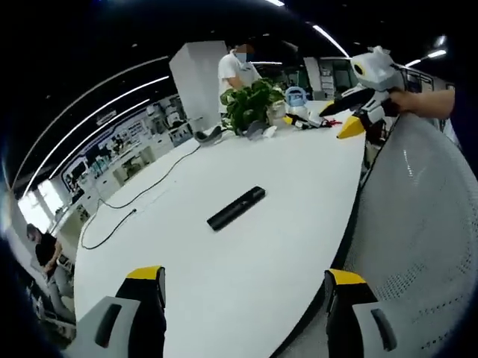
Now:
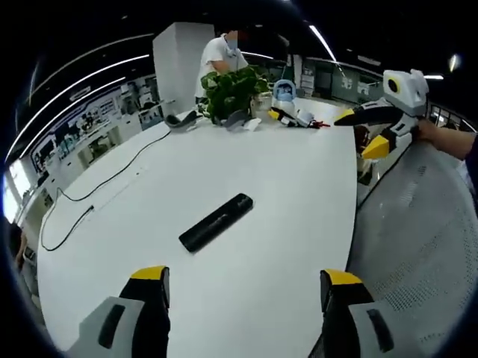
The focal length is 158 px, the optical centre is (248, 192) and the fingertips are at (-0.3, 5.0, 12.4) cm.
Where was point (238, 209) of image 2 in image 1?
[253, 198]
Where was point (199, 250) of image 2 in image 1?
[222, 228]
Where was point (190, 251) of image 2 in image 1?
[214, 230]
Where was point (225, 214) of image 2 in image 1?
[244, 201]
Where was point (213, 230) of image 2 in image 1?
[234, 213]
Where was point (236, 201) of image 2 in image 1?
[252, 192]
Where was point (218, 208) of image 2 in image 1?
[237, 198]
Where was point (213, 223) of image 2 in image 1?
[233, 208]
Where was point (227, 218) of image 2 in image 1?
[245, 204]
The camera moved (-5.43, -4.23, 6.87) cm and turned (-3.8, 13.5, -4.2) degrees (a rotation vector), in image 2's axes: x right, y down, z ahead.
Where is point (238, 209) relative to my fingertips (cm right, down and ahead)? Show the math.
In image 1: (253, 198)
Lens distortion: small
Without the rotation = (253, 198) rotated by (3.8, -13.5, 4.2) degrees = (215, 186)
Disparity in x = 215 - 238 = -23 px
Pixels from centre = 215 - 248 = -33 px
Depth = (focal length · move right - pixels from centre · move ahead) / disparity = (158 · (-5.43) - (-33) · 6.87) / (-23) = (-857.94 - (-226.71)) / (-23) = -631.23 / (-23) = 27.4 cm
Right of the camera = (x - centre x) · depth / focal length = (238 - 248) · 27.4 / 158 = -1.7 cm
Down from the camera = (y - centre y) · depth / focal length = (209 - 192) · 27.4 / 158 = 2.9 cm
From the fingertips = (right, down, depth) - fingertips = (-1.7, 2.9, 27.4) - (-0.3, 5.0, 12.4) = (-1.4, -2.1, 15.0) cm
Between the fingers? no
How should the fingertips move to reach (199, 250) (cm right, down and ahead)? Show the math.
In image 1: (222, 228)
Lens distortion: too large to triangulate
Depth by eye ≈ 23.4 cm
Right of the camera ≈ -7.9 cm
Down from the camera ≈ 9.4 cm
From the fingertips = (right, down, depth) - fingertips = (-7.9, 9.4, 23.4) - (-0.3, 5.0, 12.4) = (-7.6, 4.4, 11.0) cm
Between the fingers? no
